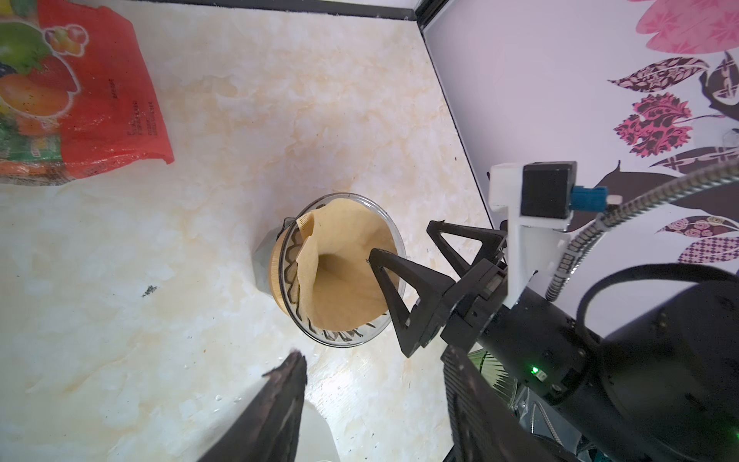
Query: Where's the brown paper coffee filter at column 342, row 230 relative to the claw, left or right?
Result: Left.
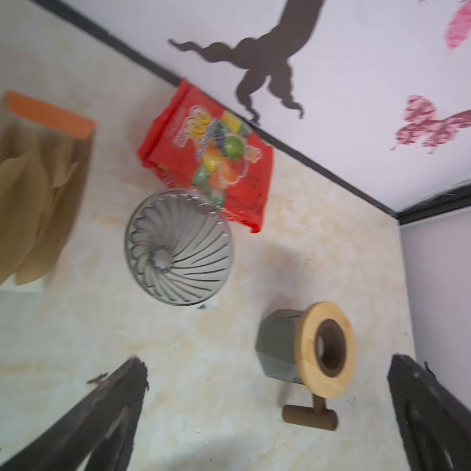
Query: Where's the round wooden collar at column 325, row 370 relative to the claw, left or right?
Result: Right.
